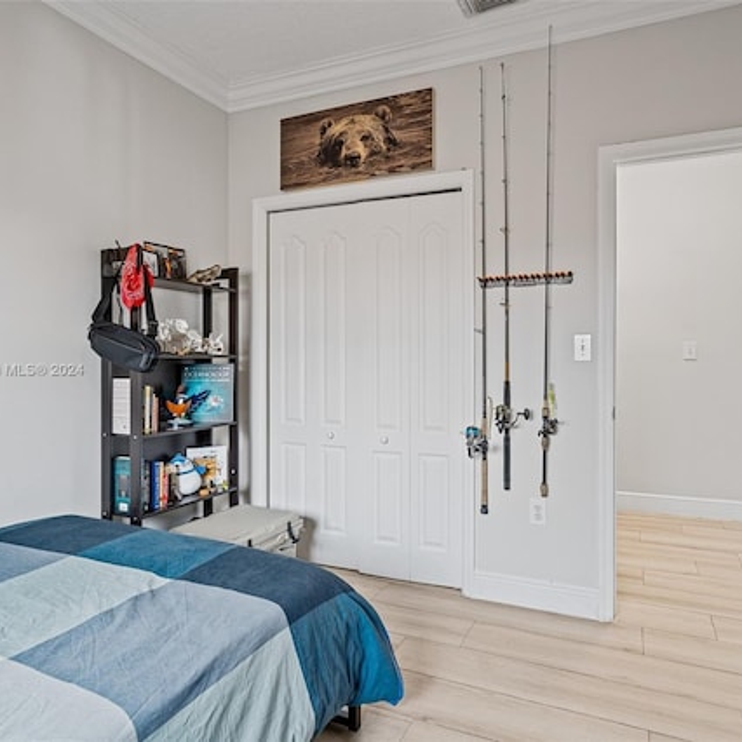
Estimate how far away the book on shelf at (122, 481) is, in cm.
241.6
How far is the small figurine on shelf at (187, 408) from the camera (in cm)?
266.4
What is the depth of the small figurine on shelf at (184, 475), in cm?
258.0
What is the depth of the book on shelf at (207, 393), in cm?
277.3
